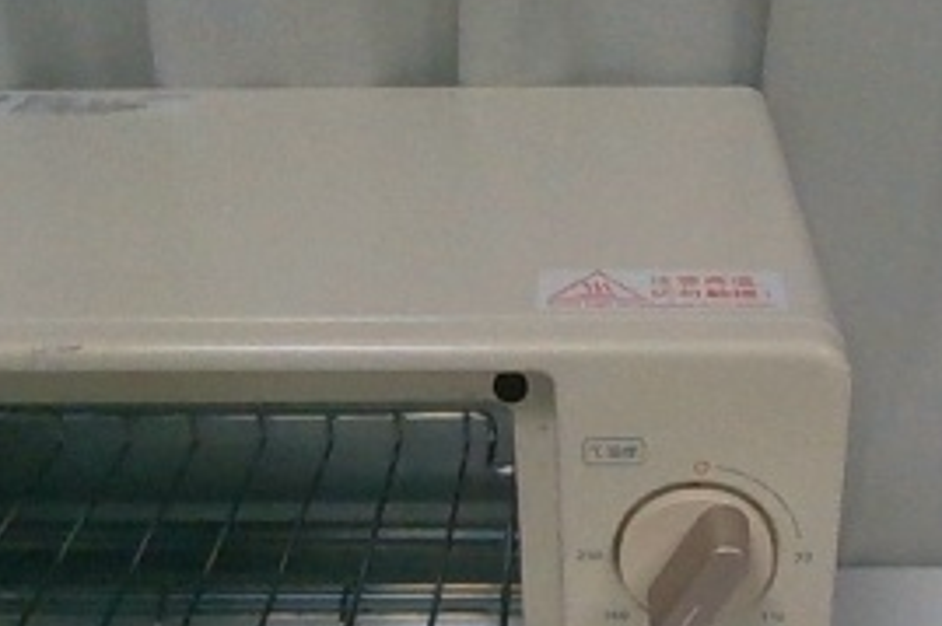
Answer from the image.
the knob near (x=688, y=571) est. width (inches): 1.4
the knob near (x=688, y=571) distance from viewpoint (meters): 0.308
